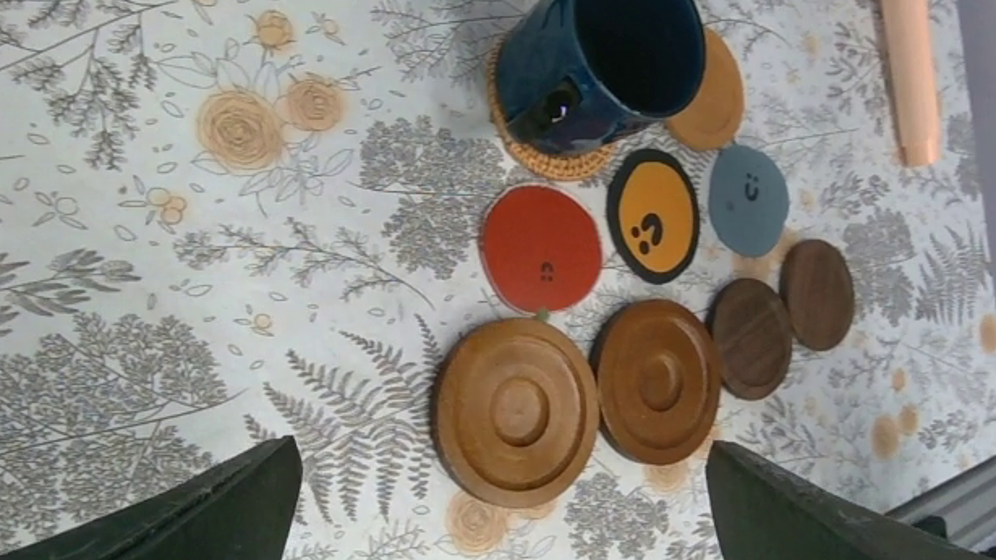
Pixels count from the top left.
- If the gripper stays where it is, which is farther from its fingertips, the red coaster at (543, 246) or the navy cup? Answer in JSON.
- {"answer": "navy cup"}
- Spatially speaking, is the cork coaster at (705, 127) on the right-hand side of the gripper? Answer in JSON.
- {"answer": true}
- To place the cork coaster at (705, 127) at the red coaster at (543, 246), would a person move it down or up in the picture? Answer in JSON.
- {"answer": "down"}
